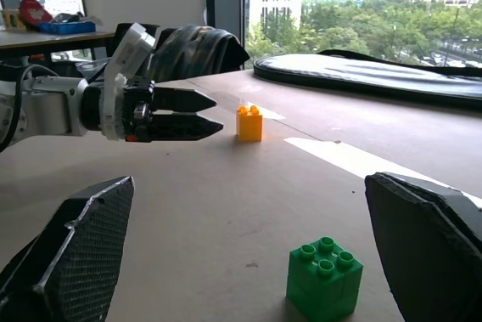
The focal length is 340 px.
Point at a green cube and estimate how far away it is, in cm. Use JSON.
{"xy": [323, 281], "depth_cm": 18.4}
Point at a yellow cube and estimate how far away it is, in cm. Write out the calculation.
Pixel: (249, 123)
Edge pixels: (237, 123), (262, 123)
Apparent size = 262 − 237 = 25 px
True size ≈ 3.3 cm
Distance from the camera = focal length × true size / apparent size = 340 × 3.3 / 25 = 44.9 cm
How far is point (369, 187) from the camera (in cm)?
10.0
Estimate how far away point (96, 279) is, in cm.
7.3
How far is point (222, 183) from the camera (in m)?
0.351
